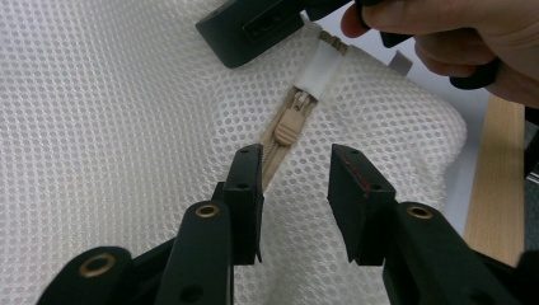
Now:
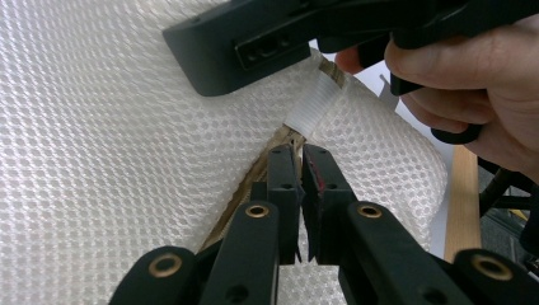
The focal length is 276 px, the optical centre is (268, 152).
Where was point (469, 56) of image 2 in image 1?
[430, 0]
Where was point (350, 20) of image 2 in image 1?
out of view
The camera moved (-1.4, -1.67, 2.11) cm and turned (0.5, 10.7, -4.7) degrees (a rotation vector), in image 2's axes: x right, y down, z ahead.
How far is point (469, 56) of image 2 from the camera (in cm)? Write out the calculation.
Match in image 1: (430, 0)
Lens distortion: small
With the camera's turn undone = (430, 0) rotated by (-0.5, -10.7, 4.7) degrees = (377, 27)
Parallax in x = 377 − 469 = -92 px
Pixels from centre = 377 − 268 = 109 px
Depth = (focal length × move right − pixels from centre × move ahead) / parallax = (276 × (-1.4) − 109 × 2.11) / (-92) = (-386.4 − 229.99) / (-92) = -616.39 / (-92) = 6.7 cm
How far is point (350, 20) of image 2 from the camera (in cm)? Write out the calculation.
Match in image 1: out of view, so can't triangulate
Depth by eye ≈ 6.4 cm
